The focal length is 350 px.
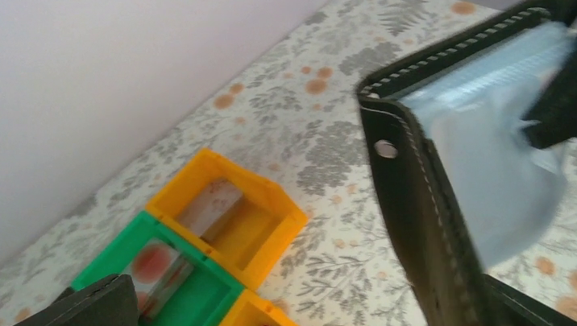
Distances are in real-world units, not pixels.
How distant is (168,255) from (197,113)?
0.307m

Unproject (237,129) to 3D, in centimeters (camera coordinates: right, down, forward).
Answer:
(-9.2, -5.9, 62.9)

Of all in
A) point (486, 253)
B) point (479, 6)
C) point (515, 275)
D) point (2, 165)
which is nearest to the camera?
point (486, 253)

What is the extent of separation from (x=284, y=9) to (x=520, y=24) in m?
0.691

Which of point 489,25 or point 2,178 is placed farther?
point 2,178

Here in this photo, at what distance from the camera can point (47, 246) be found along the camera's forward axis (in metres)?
0.552

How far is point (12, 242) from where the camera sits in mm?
542

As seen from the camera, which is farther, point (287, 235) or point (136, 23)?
point (136, 23)

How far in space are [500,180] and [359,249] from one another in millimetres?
361

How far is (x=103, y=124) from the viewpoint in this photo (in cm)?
56.1

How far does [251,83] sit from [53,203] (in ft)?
1.321

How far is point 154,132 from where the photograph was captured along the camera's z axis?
2.104 ft

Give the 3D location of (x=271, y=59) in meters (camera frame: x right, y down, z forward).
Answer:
(-0.036, -0.215, 0.730)

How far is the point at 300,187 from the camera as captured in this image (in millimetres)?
535

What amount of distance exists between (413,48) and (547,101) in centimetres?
62.8

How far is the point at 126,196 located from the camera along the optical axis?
0.585m

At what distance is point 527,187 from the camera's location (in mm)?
124

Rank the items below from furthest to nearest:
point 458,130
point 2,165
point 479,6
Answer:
point 479,6 > point 2,165 > point 458,130

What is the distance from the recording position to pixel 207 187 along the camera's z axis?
1.725ft

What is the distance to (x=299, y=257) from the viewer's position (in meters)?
0.469

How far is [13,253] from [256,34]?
57.3 centimetres

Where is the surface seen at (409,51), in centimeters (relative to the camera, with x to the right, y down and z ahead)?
(23.5, -21.5, 67.2)

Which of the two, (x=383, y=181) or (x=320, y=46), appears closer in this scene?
(x=383, y=181)
